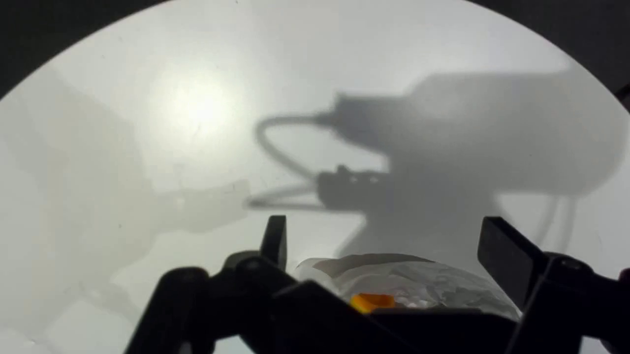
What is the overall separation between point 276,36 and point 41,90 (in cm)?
23.9

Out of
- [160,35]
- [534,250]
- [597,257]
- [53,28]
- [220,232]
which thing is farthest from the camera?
[53,28]

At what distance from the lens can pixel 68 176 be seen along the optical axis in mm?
375

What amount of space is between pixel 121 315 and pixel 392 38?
425mm

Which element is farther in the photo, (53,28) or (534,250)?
(53,28)

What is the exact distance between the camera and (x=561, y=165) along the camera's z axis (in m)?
0.417

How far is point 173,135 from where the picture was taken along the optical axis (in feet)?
1.235

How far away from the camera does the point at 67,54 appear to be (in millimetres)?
356

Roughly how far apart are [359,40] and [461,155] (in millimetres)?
169

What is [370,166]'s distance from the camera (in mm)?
399

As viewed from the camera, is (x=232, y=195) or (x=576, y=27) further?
(x=576, y=27)

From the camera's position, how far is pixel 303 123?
0.385 m

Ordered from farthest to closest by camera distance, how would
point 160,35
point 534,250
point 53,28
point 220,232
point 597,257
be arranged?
point 53,28
point 597,257
point 220,232
point 160,35
point 534,250

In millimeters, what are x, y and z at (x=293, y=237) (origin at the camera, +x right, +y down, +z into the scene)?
(-27, 65, 407)

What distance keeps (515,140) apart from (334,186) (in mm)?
209

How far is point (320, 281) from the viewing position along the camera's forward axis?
414 mm

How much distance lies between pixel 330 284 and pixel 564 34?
3.868 feet

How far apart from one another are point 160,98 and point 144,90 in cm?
1.7

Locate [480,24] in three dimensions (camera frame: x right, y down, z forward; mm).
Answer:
(173, -164, 381)

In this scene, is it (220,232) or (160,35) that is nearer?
(160,35)

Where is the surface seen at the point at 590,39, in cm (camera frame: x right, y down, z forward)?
(85.3, -43.7, 112.5)

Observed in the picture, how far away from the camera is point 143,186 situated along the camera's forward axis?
1.257 ft

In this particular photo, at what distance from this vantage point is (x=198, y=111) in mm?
374
